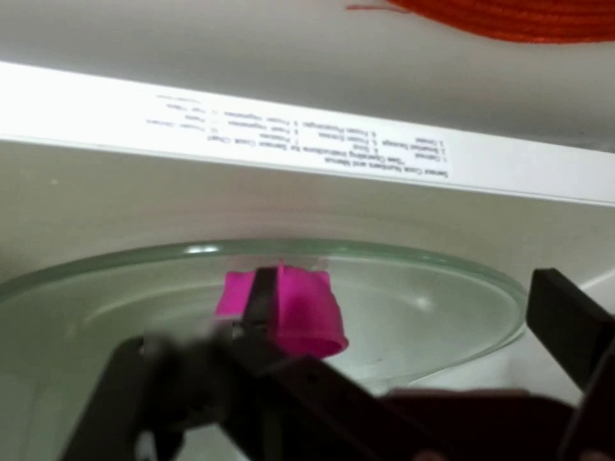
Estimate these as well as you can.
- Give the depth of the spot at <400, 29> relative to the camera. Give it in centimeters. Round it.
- It's 19 centimeters away.
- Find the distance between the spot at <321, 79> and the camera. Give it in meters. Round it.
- It's roughly 0.21 meters from the lens.
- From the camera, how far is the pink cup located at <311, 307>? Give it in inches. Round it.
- Estimated at 8 inches.
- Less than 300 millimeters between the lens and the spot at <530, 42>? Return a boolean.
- true
